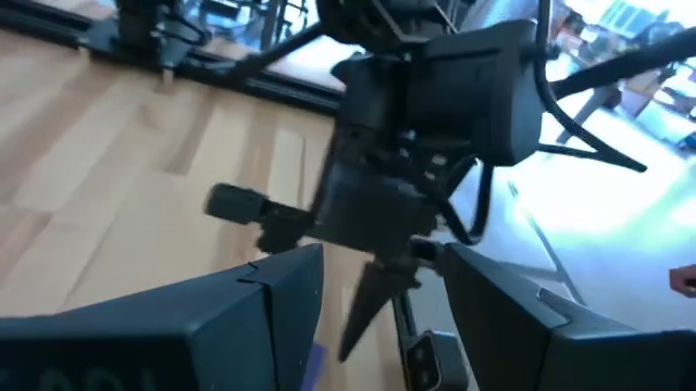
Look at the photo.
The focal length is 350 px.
the surface at (186, 82) depth (from camera): 52.6 cm
lens-to-surface at (123, 187) distance: 35.4 cm
distance from camera to the surface at (321, 337): 31.0 cm
the surface at (109, 53) ↔ the surface at (123, 187) distance: 25.4 cm
lens-to-surface at (107, 67) distance: 48.8 cm
the surface at (473, 338) depth from viewpoint: 8.4 cm
the surface at (109, 53) depth: 48.4 cm
